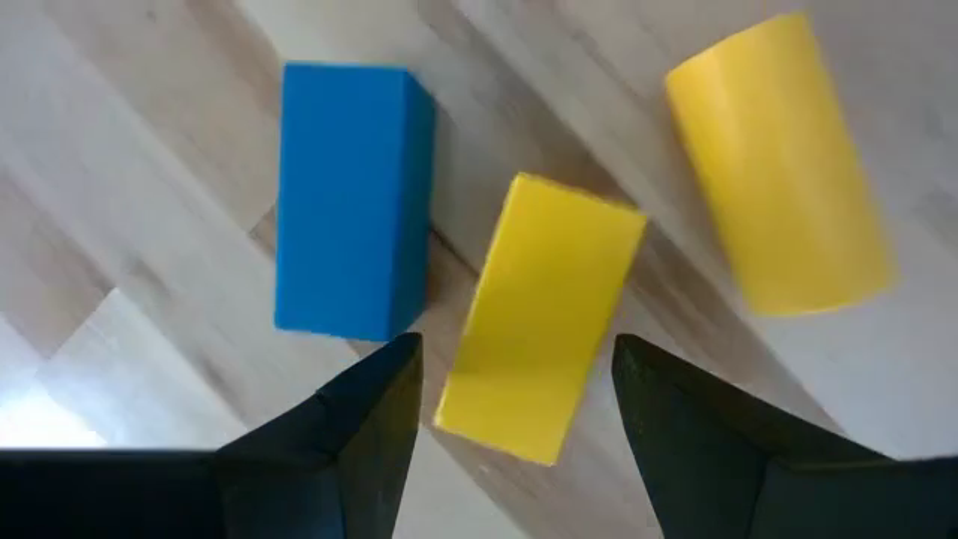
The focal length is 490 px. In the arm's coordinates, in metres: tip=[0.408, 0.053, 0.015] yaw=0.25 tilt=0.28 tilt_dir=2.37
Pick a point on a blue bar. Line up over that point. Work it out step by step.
Blue bar: at (351, 220)
Where the gripper would land: (527, 358)
Gap right in the picture ≈ -0.039 m
Gap up in the picture ≈ 0.031 m
Picture right, in the arm's axes = (cos(yaw), sin(yaw)) = (cos(0.25), sin(0.25)) = (0.969, 0.247)
Picture up, in the arm's axes = (-sin(yaw), cos(yaw)) = (-0.247, 0.969)
Move = gap right × picture right + gap up × picture up = -0.039 × (0.969, 0.247) + 0.031 × (-0.247, 0.969) = (-0.045, 0.020) m
Goal = tip + move = (0.408, 0.053) + (-0.045, 0.020) = (0.363, 0.073) m
Distance to move = √((-0.045)² + 0.020²) = 0.049 m
Lined up to begin with (within 0.02 m)? 0.049 ≥ 0.02, so no
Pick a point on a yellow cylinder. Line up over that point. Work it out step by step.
Yellow cylinder: at (779, 162)
Where the gripper would land: (527, 358)
Gap right in the picture ≈ 0.050 m
Gap up in the picture ≈ 0.043 m
Picture right, in the arm's axes = (cos(yaw), sin(yaw)) = (cos(0.25), sin(0.25)) = (0.969, 0.247)
Picture up, in the arm's axes = (-sin(yaw), cos(yaw)) = (-0.247, 0.969)
Move = gap right × picture right + gap up × picture up = 0.050 × (0.969, 0.247) + 0.043 × (-0.247, 0.969) = (0.038, 0.054) m
Goal = tip + move = (0.408, 0.053) + (0.038, 0.054) = (0.446, 0.107) m
Distance to move = √(0.038² + 0.054²) = 0.066 m
Lined up to begin with (within 0.02 m)? 0.066 ≥ 0.02, so no
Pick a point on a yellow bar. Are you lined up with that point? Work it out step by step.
Yellow bar: at (536, 313)
Where the gripper would land: (527, 358)
Gap right in the picture ≈ 0.002 m
Gap up in the picture ≈ 0.011 m
Picture right, in the arm's axes = (cos(yaw), sin(yaw)) = (cos(0.25), sin(0.25)) = (0.969, 0.247)
Picture up, in the arm's axes = (-sin(yaw), cos(yaw)) = (-0.247, 0.969)
Move = gap right × picture right + gap up × picture up = 0.002 × (0.969, 0.247) + 0.011 × (-0.247, 0.969) = (-0.001, 0.011) m
Goal = tip + move = (0.408, 0.053) + (-0.001, 0.011) = (0.407, 0.064) m
Distance to move = √((-0.001)² + 0.011²) = 0.011 m
Lined up (within 0.02 m)? 0.011 < 0.02, so yes
